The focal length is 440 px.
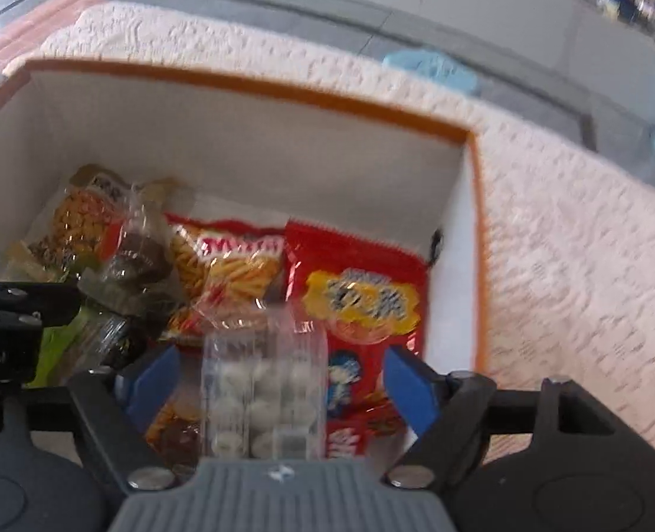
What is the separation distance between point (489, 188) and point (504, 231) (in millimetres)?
48

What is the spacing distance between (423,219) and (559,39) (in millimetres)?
1451

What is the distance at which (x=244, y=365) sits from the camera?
13.5 centimetres

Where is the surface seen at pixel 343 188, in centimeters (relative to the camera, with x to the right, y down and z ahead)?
(1.1, -4.9, 27.7)

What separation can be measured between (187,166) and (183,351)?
13.3 centimetres

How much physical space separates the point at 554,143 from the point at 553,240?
0.484 feet

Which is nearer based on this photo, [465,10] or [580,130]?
[580,130]

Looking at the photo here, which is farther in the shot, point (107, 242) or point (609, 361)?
point (609, 361)

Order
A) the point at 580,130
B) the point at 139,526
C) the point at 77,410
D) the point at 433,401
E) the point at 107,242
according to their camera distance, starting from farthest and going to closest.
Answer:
the point at 580,130, the point at 107,242, the point at 433,401, the point at 77,410, the point at 139,526

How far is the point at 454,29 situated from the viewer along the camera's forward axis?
1402mm

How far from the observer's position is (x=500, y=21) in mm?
1304

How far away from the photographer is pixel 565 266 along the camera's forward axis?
33.3 centimetres

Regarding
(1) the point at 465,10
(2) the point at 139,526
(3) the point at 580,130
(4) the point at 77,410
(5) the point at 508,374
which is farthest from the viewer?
(1) the point at 465,10

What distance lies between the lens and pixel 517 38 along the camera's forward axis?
1327 millimetres

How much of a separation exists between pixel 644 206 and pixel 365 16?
4.256ft

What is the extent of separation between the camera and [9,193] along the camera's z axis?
24.4cm

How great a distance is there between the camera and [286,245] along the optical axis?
24.5 cm

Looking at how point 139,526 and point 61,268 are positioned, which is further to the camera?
point 61,268

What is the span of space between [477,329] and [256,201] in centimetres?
19.0

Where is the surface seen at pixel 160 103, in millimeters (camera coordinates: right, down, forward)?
(-101, -100, 244)

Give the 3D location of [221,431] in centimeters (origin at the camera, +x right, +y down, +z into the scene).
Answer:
(-3.2, 5.2, 12.8)

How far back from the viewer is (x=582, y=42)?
1.220 metres

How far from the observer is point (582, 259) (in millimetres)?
341
